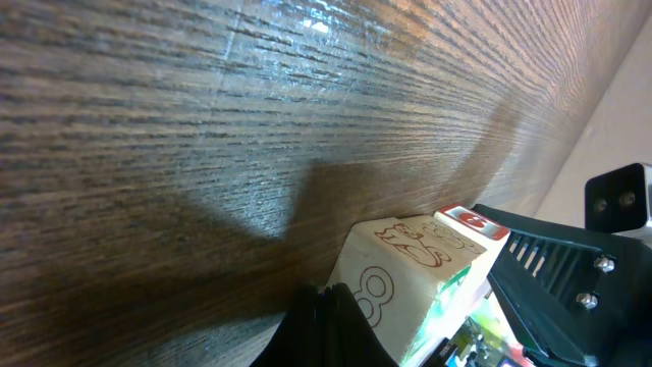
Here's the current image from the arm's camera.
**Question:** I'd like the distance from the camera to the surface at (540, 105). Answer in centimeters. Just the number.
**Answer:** 22.9

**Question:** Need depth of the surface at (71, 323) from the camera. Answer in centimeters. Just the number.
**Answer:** 4.7

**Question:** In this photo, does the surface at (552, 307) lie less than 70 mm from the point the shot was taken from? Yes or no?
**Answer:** No

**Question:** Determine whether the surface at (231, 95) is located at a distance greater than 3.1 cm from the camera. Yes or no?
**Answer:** Yes

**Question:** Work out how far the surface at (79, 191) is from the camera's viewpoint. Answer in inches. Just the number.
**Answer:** 1.6

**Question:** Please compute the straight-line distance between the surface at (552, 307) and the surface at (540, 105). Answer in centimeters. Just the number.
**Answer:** 14.4

